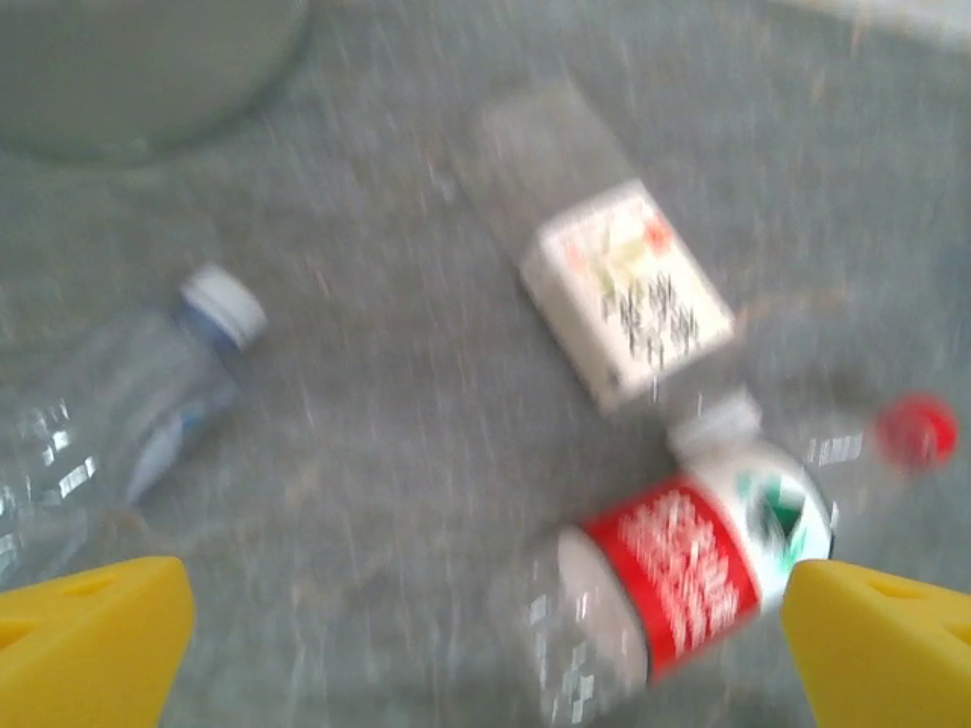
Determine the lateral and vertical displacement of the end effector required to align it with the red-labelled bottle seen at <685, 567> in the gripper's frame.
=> right by 0.071 m, then down by 0.086 m
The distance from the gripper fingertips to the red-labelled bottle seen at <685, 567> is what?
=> 0.145 m
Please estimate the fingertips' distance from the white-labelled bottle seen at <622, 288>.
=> 0.193 m
